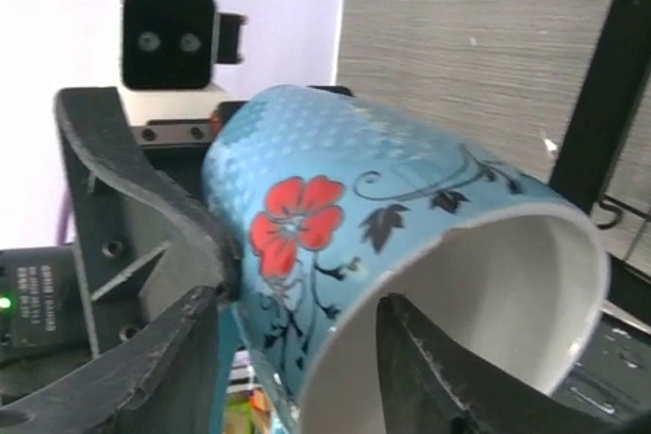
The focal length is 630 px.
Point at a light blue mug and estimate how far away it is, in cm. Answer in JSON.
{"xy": [369, 207], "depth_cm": 12.4}
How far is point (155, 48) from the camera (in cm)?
26.0
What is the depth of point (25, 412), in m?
0.08
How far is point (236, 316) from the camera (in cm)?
15.0
